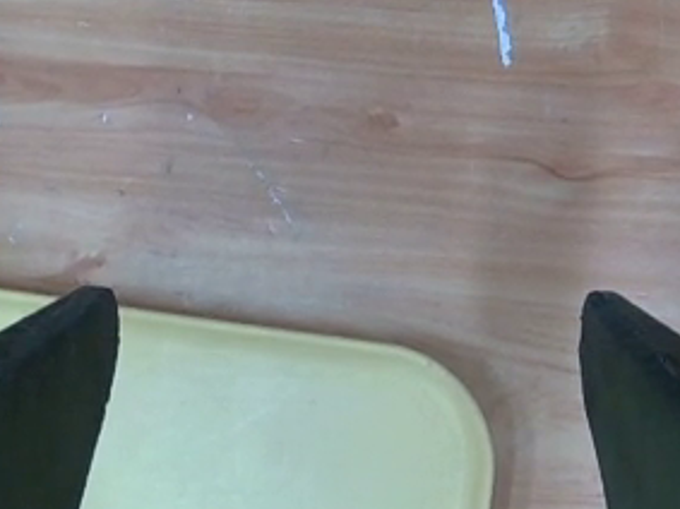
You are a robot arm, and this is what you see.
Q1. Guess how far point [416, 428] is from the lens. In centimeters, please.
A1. 28.5 centimeters.

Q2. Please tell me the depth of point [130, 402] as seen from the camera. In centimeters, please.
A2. 30.4 centimeters or so.

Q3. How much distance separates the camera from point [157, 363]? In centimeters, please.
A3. About 30.2 centimeters.

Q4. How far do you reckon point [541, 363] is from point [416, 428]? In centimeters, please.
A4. 4.2 centimeters or so.

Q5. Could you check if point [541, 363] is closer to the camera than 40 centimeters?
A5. Yes.

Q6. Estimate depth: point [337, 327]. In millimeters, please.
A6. It's about 294 millimeters away.

